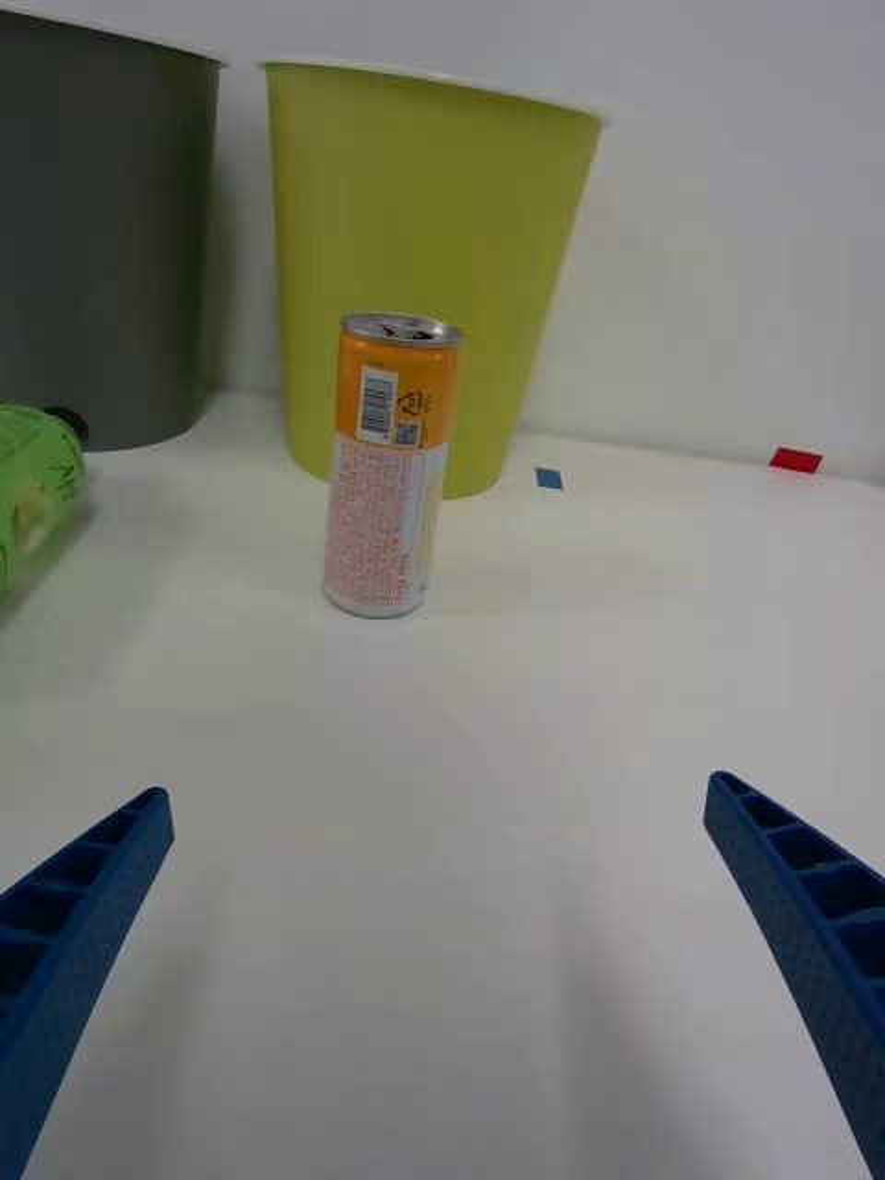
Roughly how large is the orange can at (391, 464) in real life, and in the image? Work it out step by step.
Actual span ≈ 13.7 cm
Edge pixels: (381, 615), (402, 316)
Apparent span = √((402 − 381)² + (615 − 316)²) = 300 px
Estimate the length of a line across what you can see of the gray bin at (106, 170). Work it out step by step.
Actual span ≈ 22.4 cm
Edge pixels: (109, 34), (109, 447)
Apparent span = 447 − 34 = 413 px
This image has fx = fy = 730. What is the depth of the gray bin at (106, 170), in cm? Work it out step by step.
Distance from the camera = focal length × actual span / apparent span = 730 × 22.4 / 413 = 39.6 cm
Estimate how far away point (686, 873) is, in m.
0.249
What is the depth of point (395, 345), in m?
0.283
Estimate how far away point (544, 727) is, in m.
0.305
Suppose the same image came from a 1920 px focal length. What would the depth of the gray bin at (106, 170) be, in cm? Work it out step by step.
Distance from the camera = focal length × actual span / apparent span = 1920 × 22.4 / 413 = 104.1 cm
